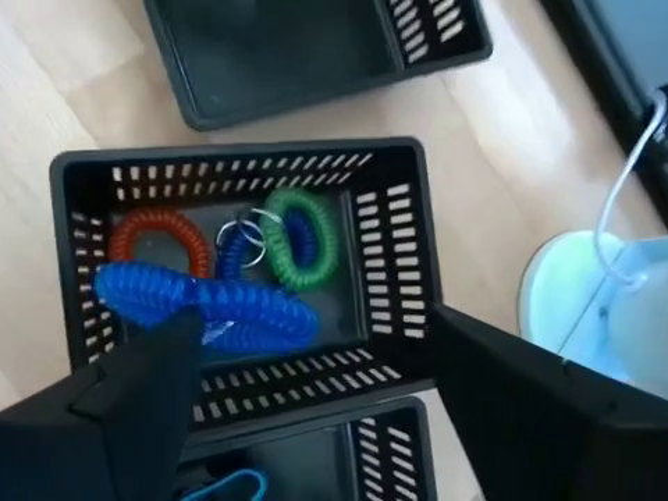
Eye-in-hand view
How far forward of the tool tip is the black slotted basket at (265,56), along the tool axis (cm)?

16.5 cm.

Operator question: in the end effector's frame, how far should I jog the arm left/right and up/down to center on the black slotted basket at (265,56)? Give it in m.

Left by 0.017 m, then up by 0.067 m.

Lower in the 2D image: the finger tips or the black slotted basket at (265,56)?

The finger tips.

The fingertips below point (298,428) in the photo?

No.

